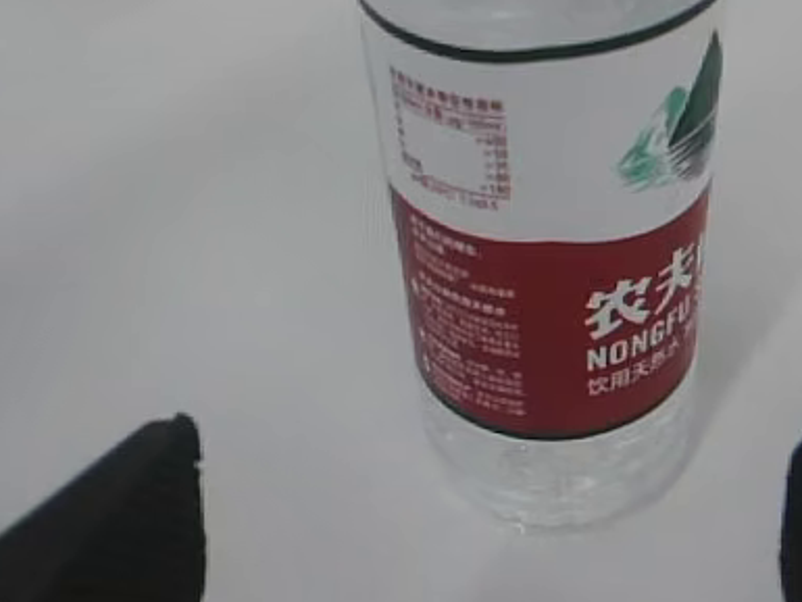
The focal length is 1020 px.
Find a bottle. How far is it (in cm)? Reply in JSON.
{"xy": [546, 173], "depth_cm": 16.0}
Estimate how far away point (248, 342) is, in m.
0.279
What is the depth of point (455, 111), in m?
0.155
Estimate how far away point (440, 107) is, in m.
0.156
